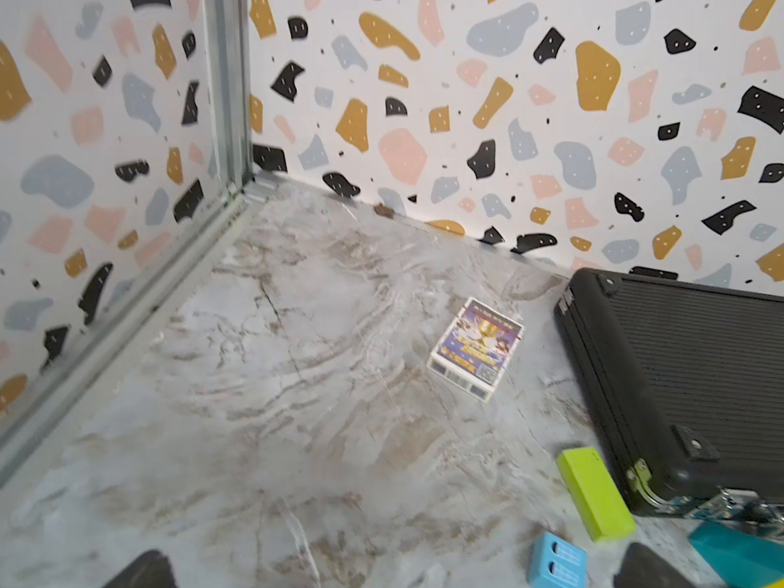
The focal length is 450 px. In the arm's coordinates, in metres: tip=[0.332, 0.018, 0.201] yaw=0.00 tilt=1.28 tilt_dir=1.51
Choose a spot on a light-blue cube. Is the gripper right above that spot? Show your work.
Light-blue cube: pixel (558, 567)
Spot straight below the gripper: below the picture
Error right in the picture ≈ 0.142 m
Error up in the picture ≈ 0.067 m
Picture right, in the arm's axes = (cos(yaw), sin(yaw)) = (cos(0.00), sin(0.00)) = (1.000, 0.000)
Picture up, in the arm's axes = (-sin(yaw), cos(yaw)) = (0.000, 1.000)
Move = error right × picture right + error up × picture up = 0.142 × (1.000, 0.000) + 0.067 × (0.000, 1.000) = (0.142, 0.067) m
Goal = tip + move = (0.332, 0.018) + (0.142, 0.067) = (0.474, 0.085) m
Distance to move = √(0.142² + 0.067²) = 0.157 m
Lined up (within 0.02 m)? 0.157 ≥ 0.02, so no
